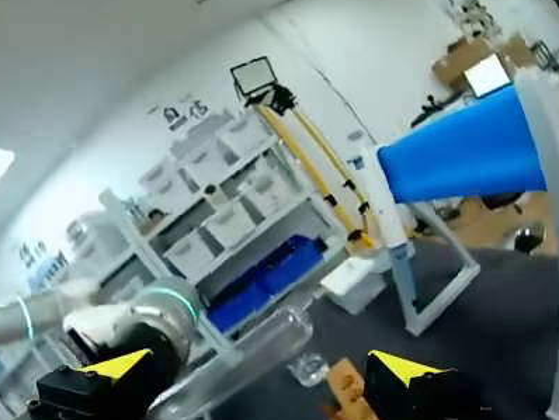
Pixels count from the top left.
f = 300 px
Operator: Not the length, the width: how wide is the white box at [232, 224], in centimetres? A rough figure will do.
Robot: 24 cm
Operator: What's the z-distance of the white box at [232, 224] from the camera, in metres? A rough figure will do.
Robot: 1.82 m
